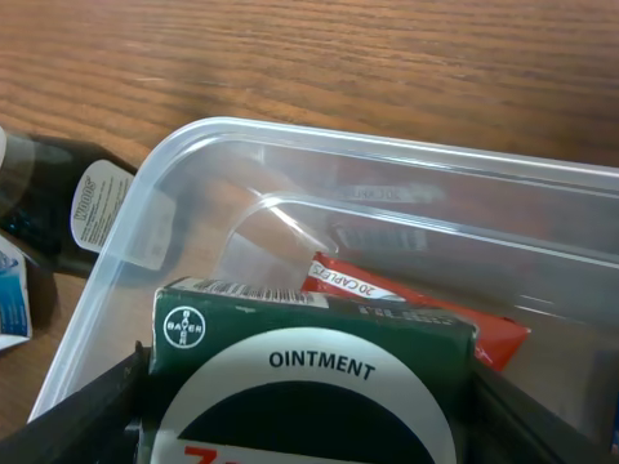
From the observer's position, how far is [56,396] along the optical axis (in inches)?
3.26

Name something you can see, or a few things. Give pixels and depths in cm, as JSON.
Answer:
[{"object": "red box", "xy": [497, 338], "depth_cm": 13.3}, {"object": "green ointment box", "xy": [308, 375], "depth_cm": 7.6}]

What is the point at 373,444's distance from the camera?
0.250 ft

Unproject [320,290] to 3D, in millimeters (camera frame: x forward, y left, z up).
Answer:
(138, -4, -19)

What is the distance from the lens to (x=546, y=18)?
181 mm

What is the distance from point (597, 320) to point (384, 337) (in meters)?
0.104

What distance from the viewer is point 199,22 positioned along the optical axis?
9.68 inches

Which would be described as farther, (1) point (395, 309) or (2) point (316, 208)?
(2) point (316, 208)

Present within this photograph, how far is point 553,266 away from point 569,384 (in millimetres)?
58

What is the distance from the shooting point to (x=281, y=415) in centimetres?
7.6

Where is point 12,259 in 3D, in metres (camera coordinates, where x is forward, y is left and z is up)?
(0.216, 0.156, -0.015)

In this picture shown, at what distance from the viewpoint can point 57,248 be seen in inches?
5.72

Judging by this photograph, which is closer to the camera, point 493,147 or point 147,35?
point 493,147

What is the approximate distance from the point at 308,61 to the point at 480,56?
0.267 ft

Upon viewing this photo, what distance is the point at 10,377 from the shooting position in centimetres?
21.0

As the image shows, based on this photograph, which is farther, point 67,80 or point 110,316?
point 67,80

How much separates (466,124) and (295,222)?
9.5 centimetres

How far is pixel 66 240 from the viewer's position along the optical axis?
0.475ft
